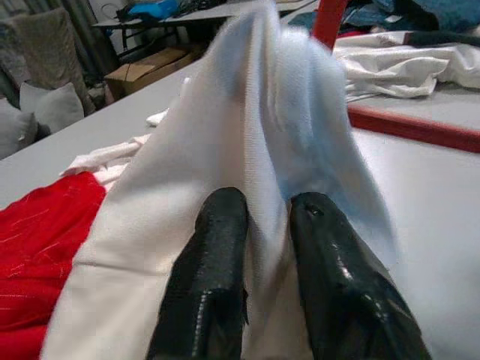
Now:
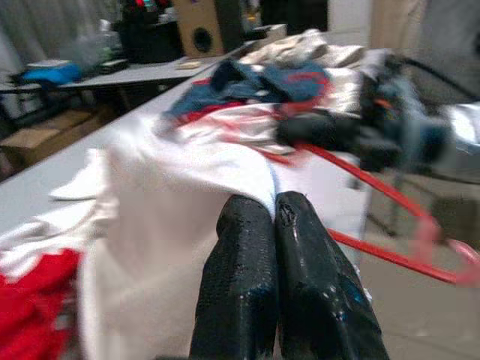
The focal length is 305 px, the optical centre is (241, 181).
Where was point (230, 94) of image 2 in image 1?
[347, 22]
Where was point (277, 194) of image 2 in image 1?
on the gripper
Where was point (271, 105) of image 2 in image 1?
[402, 34]
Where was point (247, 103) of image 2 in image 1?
[369, 31]
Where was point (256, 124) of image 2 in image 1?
[380, 58]
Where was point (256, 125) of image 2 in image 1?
[381, 59]
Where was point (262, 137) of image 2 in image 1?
[389, 74]
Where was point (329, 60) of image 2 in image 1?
out of view
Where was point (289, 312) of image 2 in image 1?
on the gripper
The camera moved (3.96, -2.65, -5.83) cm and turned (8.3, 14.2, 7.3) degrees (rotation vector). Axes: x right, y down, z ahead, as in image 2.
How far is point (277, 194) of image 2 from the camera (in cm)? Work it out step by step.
In image 1: it moves with the camera, so can't triangulate
Depth by eye: about 8.8 cm
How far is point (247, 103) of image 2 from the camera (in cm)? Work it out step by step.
In image 1: (369, 31)
Lens distortion: small
Corrected for the turn = (369, 31) rotated by (-8.3, -14.2, -7.3) degrees = (268, 81)
Shift in y = 81 - 103 = -22 px
Pixels from centre = 81 - 181 = -100 px
Depth = (focal length * move down - pixels from centre * move ahead) / shift = (305 * (-2.65) - (-100) * (-5.83)) / (-22) = (-808.25 - 583) / (-22) = -1391.25 / (-22) = 63.2 cm
